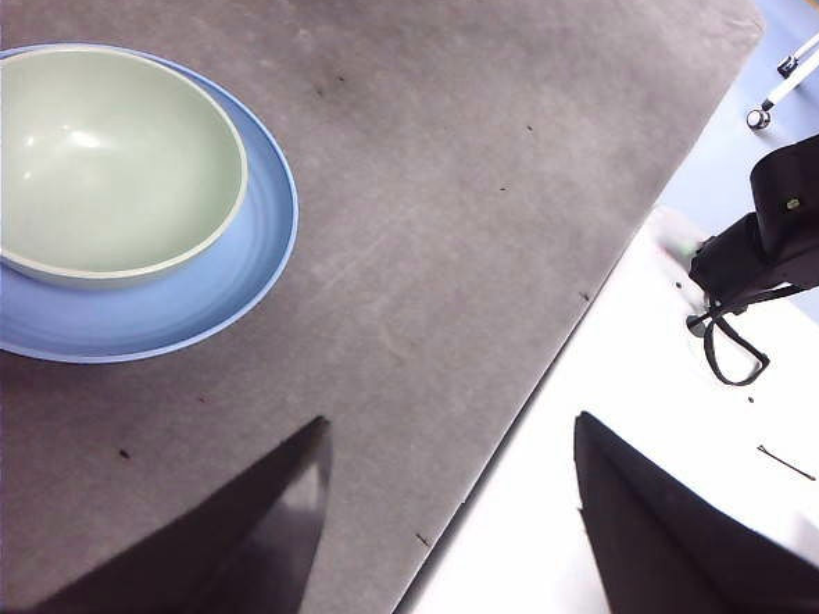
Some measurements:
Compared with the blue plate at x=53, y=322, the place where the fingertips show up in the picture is lower.
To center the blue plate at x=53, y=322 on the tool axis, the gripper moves 0.183 m left and 0.047 m down.
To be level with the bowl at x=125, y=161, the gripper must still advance 0.236 m.
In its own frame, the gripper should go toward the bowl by 0.177 m left and 0.012 m up.
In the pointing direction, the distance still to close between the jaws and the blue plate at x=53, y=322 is 0.158 m.
